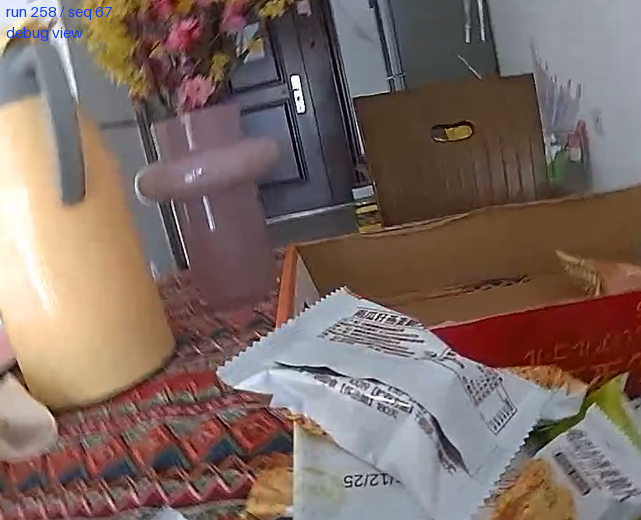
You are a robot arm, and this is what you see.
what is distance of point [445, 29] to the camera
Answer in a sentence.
From the lens, point [445, 29] is about 2.95 meters away.
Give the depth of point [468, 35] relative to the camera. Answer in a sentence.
The picture puts point [468, 35] at a depth of 2.95 meters.
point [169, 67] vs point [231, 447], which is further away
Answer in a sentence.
Measured from the camera, the farther of point [169, 67] and point [231, 447] is point [169, 67].
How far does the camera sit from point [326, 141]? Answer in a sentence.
The range from the camera to point [326, 141] is 4.74 meters.
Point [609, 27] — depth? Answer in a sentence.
The distance from the camera to point [609, 27] comes out to 1.64 meters.
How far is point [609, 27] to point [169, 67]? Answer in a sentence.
Point [169, 67] lies at a distance from point [609, 27] of about 1.58 meters.
